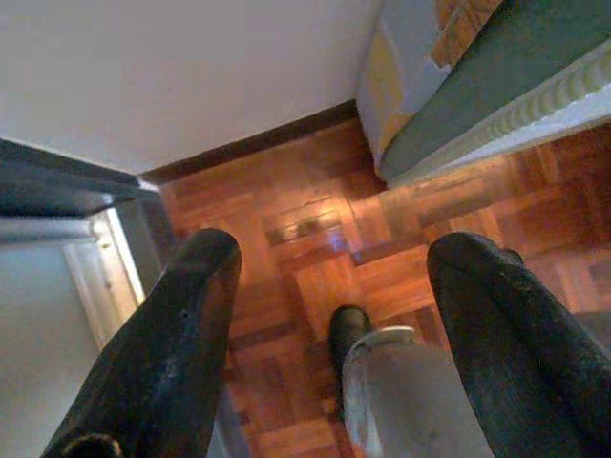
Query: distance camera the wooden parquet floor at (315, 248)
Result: 66.1 centimeters
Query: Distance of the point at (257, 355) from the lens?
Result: 67.5 centimeters
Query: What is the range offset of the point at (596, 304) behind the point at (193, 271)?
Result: 58.9 centimeters
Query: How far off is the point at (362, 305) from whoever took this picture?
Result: 65.7 centimeters
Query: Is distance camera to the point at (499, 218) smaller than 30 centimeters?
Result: Nope
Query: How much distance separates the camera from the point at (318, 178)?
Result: 65.6 centimeters
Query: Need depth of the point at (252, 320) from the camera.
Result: 67.3 centimeters
